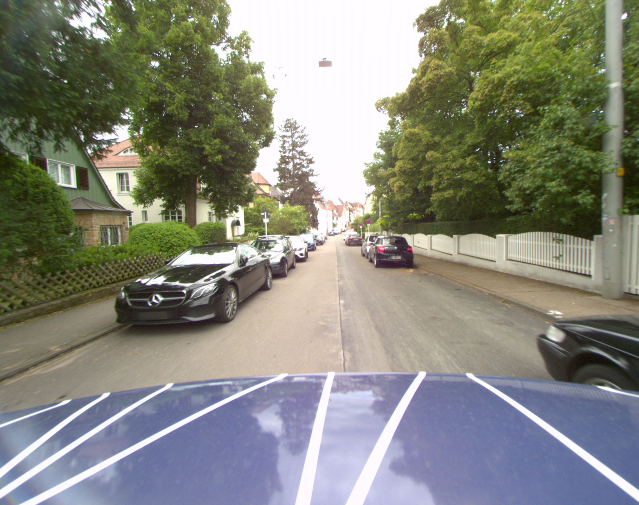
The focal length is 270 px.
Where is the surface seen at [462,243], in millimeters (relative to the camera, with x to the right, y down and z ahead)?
(6551, -407, 11929)

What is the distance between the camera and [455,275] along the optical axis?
31.4 ft

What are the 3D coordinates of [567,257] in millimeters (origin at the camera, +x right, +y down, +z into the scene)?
(6177, 122, 6405)

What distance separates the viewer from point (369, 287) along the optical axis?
8361 millimetres

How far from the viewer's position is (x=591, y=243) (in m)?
6.07

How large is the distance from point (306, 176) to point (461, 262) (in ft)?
146

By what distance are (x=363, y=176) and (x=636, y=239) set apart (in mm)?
17571

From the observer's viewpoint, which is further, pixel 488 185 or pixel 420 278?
pixel 420 278

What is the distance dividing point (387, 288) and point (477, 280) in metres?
3.02

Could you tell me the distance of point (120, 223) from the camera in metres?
13.5

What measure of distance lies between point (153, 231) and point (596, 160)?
13.5 metres

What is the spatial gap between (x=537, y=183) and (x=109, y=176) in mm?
28407

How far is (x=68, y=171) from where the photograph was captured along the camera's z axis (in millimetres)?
12400

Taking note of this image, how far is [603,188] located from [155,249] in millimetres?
12431

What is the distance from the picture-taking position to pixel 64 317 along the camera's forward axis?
20.1 ft

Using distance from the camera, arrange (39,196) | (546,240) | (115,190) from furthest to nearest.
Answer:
(115,190)
(39,196)
(546,240)

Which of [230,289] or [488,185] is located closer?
[230,289]

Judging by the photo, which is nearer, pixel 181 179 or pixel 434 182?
pixel 434 182

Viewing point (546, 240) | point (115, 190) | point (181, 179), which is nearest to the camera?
point (546, 240)

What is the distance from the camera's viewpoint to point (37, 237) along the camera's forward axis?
19.0 ft

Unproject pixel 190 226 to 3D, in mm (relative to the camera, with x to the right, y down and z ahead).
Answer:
(-8990, -1883, 19375)

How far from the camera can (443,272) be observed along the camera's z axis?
404 inches

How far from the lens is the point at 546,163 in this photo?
569 centimetres
